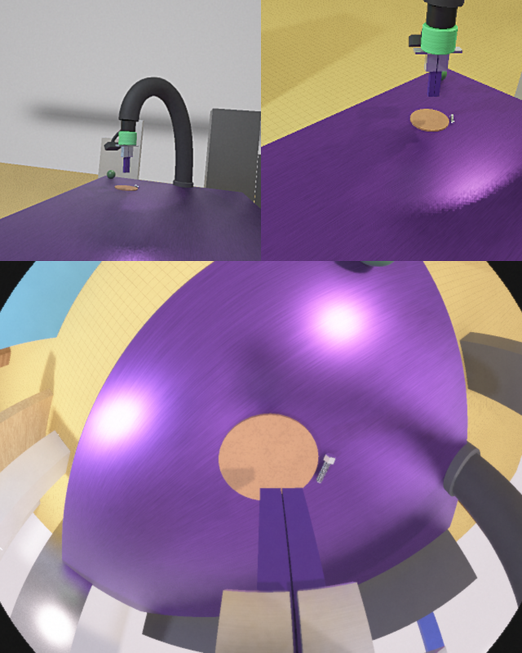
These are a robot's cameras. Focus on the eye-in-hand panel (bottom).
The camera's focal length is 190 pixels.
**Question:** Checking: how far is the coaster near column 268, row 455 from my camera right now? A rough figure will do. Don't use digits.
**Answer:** Fifteen centimetres.

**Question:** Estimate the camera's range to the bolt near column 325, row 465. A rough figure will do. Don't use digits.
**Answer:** Sixteen centimetres.

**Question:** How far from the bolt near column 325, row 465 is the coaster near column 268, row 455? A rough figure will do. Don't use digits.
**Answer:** Five centimetres.

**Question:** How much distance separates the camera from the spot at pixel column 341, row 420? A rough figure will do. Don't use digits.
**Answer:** Fourteen centimetres.

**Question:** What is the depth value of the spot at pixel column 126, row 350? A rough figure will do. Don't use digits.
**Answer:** Eleven centimetres.

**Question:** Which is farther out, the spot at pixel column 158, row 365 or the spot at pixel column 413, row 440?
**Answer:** The spot at pixel column 413, row 440.

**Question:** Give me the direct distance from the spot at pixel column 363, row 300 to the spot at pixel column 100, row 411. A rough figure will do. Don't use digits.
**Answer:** Twenty-five centimetres.

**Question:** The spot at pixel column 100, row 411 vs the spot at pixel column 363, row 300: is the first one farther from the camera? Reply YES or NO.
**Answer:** YES.

